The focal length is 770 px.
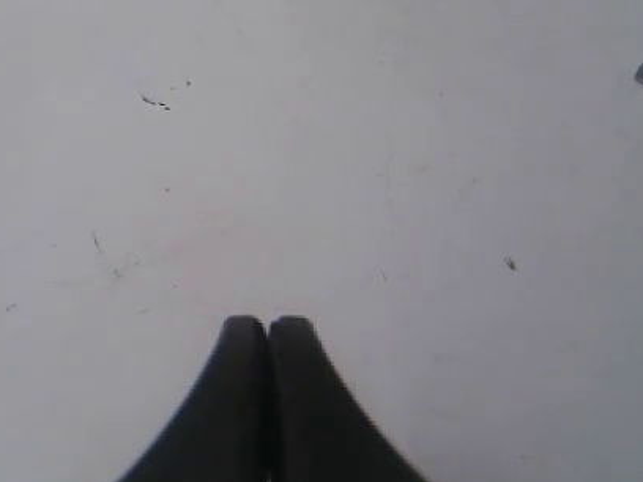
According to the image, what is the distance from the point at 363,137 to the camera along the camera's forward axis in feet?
0.964

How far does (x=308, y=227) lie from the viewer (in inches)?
10.56

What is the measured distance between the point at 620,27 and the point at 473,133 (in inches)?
3.52

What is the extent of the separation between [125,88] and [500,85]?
15.2cm

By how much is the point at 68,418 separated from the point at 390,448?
167 mm

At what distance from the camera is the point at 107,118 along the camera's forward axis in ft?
0.990

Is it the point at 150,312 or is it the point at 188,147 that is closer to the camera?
the point at 150,312

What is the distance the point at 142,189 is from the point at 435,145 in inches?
4.32

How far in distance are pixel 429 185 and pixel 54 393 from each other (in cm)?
14.3

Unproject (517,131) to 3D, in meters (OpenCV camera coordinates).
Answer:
(0.073, -0.041, 0.295)

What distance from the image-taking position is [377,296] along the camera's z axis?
252 mm

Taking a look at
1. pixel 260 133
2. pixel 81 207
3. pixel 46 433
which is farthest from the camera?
pixel 260 133

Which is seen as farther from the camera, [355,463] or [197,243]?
[197,243]

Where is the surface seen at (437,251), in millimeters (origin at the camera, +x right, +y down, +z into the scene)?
(38, 3, 262)

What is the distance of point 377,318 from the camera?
247 mm

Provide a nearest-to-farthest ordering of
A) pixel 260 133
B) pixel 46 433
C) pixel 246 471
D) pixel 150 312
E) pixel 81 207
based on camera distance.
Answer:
pixel 246 471 → pixel 46 433 → pixel 150 312 → pixel 81 207 → pixel 260 133

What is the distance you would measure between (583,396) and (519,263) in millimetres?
46

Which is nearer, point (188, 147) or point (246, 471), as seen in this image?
point (246, 471)

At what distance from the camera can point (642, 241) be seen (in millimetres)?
265

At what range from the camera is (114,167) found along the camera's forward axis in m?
0.286

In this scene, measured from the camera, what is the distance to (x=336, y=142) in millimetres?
292

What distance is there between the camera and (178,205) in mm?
275

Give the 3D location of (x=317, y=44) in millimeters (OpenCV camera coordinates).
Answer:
(-1, -84, 326)
